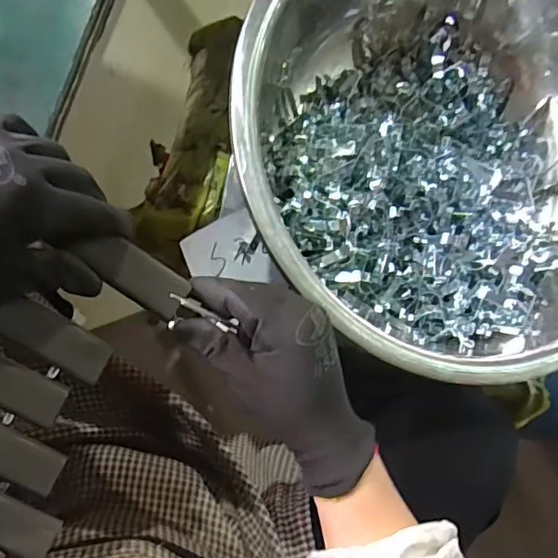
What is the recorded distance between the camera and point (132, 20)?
1.13 meters

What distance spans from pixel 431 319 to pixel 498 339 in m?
0.06

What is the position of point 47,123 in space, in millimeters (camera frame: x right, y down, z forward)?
(-146, -93, 344)

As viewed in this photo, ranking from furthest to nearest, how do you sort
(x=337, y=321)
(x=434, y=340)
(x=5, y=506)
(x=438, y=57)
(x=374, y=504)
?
(x=438, y=57), (x=434, y=340), (x=337, y=321), (x=374, y=504), (x=5, y=506)

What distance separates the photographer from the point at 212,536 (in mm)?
436

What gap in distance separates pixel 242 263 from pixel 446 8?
0.31m

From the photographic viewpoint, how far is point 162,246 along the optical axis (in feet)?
1.60

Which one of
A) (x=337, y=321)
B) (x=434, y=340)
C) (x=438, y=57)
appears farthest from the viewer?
(x=438, y=57)

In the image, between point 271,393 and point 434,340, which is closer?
point 271,393

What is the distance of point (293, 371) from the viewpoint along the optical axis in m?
0.31

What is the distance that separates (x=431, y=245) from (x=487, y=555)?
114.6cm

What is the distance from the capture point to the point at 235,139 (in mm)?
403

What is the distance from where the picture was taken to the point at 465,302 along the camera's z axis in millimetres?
494

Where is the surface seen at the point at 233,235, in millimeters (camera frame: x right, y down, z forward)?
(-44, -34, 498)

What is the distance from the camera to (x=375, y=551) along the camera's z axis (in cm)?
31.0

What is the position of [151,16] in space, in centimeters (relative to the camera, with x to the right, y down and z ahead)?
(-25.8, -49.4, 114.1)

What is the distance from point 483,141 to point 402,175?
106 mm

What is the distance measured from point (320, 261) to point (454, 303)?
4.96 inches

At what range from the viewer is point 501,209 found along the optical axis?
20.29 inches

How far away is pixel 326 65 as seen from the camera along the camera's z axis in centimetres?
56.3

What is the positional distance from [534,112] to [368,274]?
0.25 metres

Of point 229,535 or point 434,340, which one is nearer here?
point 229,535

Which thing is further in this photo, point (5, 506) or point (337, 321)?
point (337, 321)
